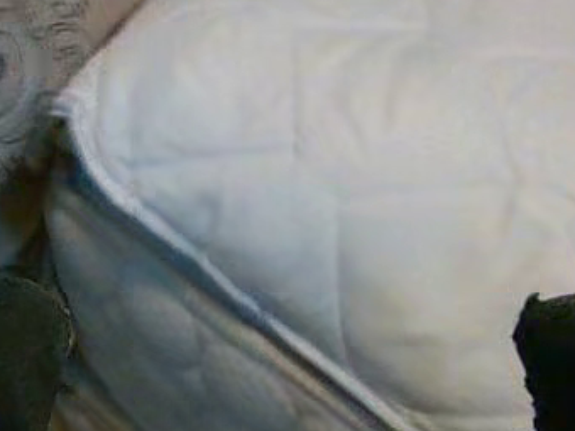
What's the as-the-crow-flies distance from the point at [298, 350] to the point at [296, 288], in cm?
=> 3.7 centimeters
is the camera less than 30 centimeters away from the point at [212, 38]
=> No
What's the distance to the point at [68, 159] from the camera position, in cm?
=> 39.9 centimeters
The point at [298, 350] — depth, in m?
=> 0.364 meters
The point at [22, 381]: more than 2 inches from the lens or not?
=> Yes
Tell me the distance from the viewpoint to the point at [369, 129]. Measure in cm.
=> 38.9 centimeters
